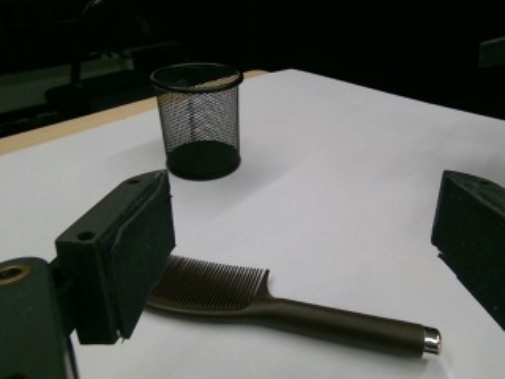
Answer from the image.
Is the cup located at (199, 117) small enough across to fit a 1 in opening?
nope
